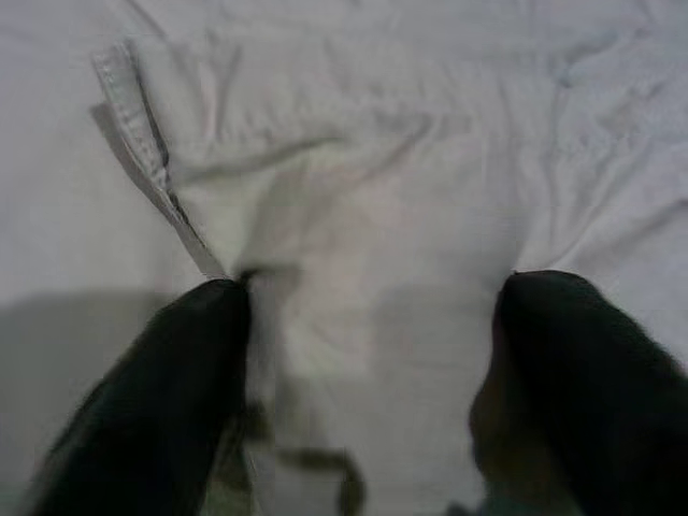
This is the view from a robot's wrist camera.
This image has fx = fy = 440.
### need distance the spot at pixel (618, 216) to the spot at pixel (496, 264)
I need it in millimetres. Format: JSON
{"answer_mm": 40}

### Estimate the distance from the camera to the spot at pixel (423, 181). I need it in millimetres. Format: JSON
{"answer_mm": 97}

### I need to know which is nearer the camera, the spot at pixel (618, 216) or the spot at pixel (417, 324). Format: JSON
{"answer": "spot at pixel (417, 324)"}

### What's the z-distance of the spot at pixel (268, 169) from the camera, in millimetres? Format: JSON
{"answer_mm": 99}

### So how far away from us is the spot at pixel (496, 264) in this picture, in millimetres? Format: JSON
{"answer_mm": 95}

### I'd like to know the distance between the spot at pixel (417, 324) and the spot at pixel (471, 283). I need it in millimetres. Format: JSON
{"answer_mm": 15}

